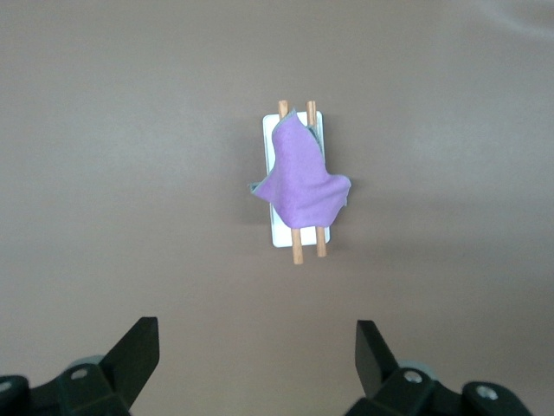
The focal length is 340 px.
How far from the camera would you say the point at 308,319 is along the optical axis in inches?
24.91

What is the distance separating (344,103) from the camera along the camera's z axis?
1.937 feet

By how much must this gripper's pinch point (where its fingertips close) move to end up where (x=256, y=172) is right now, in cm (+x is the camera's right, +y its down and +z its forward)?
(-3.1, -13.4, 44.0)

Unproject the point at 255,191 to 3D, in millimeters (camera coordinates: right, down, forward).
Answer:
(-40, -34, 559)

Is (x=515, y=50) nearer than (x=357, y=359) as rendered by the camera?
No

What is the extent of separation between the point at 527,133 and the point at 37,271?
931 millimetres

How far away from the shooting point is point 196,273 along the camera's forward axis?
2.048 ft

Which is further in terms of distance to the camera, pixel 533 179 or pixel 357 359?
pixel 533 179

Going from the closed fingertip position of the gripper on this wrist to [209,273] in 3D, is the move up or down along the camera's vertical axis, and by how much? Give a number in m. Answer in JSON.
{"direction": "down", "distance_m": 0.052}

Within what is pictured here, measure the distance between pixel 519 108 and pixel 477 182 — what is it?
0.147 metres

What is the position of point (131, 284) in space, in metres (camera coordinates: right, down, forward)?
(-0.278, 0.137, 0.626)

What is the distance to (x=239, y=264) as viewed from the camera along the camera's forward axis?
62.3cm

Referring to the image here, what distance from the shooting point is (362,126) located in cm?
59.4

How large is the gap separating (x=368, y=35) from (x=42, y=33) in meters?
0.564

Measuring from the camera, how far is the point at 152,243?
61.8 centimetres

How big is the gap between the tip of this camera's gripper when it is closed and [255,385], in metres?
0.556

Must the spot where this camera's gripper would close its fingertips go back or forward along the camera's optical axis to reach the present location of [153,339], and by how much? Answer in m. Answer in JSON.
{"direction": "back", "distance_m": 0.018}

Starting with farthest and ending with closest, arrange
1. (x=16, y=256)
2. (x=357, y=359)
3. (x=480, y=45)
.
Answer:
(x=16, y=256), (x=480, y=45), (x=357, y=359)

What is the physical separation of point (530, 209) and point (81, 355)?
0.886m

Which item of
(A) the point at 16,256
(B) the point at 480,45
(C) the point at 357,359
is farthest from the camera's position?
(A) the point at 16,256

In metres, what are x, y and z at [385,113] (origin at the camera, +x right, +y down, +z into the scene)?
(0.187, -0.173, 0.592)

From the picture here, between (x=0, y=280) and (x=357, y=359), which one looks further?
(x=0, y=280)

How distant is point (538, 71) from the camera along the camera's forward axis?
58.3cm

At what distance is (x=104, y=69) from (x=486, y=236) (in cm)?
74.9

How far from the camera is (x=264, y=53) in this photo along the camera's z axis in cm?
58.2

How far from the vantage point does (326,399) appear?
649mm

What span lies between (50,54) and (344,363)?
2.544 ft
